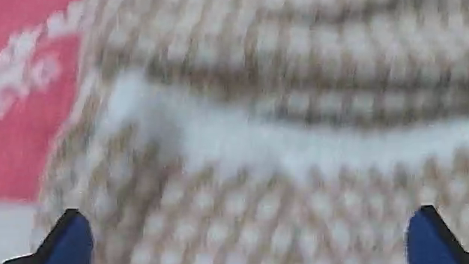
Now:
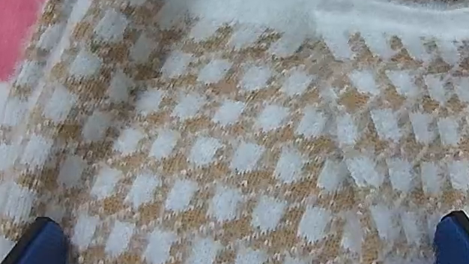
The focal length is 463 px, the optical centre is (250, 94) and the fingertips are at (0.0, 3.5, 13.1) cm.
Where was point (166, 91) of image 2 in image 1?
[167, 219]
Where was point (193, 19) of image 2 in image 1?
[183, 160]
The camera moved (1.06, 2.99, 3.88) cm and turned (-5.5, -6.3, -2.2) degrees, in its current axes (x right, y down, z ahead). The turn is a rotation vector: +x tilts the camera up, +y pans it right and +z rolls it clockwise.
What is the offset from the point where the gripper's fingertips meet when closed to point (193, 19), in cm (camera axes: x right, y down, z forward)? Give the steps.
In image 1: (183, 160)
Lens distortion: small
Without the rotation = (183, 160) rotated by (5.5, 6.3, 2.2) degrees = (233, 113)
Parallax in y = 113 - 19 = 94 px
Pixels from centre = 113 - 94 = 19 px
Depth = (focal length · move down - pixels from centre · move ahead) / parallax = (463 · 2.99 - 19 · 3.88) / 94 = (1384.37 - 73.72) / 94 = 1310.65 / 94 = 13.9 cm
Right of the camera = (x - centre x) · depth / focal length = (193 - 250) · 13.9 / 463 = -1.7 cm
Down from the camera = (y - centre y) · depth / focal length = (19 - 94) · 13.9 / 463 = -2.3 cm
Offset = (right, down, depth) - fingertips = (-1.7, -2.3, 13.9) - (0.0, 3.5, 13.1) = (-1.7, -5.8, 0.8) cm
Between the fingers? no
